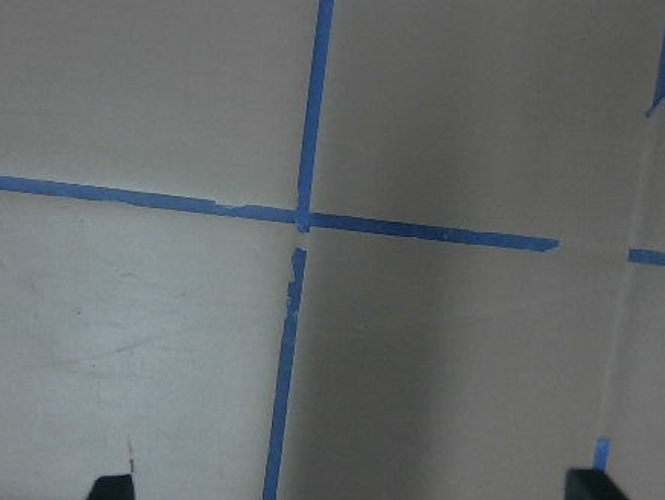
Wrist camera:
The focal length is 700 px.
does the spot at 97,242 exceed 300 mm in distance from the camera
yes
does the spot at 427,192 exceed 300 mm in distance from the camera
yes
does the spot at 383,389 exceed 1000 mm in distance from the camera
no
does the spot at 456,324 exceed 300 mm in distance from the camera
yes
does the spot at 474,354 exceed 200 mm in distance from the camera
yes
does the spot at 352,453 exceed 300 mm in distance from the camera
yes
